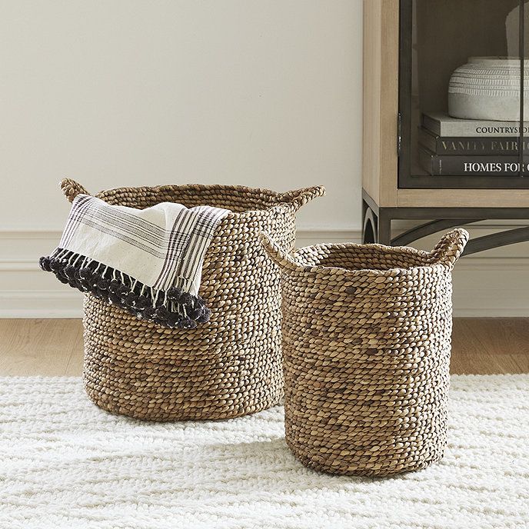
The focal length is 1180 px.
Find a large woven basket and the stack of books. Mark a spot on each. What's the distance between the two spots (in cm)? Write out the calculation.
Large woven basket: pixel (215, 345), depth ≈ 219.6 cm
Stack of books: pixel (470, 146), depth ≈ 249.2 cm
Gap in the image plane ≈ 66.2 cm
Depth gap = 249.2 - 219.6 = 29.6 cm
Distance = sqrt(gap in the image plane^2 + depth gap^2) = sqrt(66.2^2 + 29.6^2) = 72.5 cm
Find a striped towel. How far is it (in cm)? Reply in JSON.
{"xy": [138, 257], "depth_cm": 212.6}
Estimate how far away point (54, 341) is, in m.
2.74
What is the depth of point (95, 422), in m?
2.24
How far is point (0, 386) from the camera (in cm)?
241.0
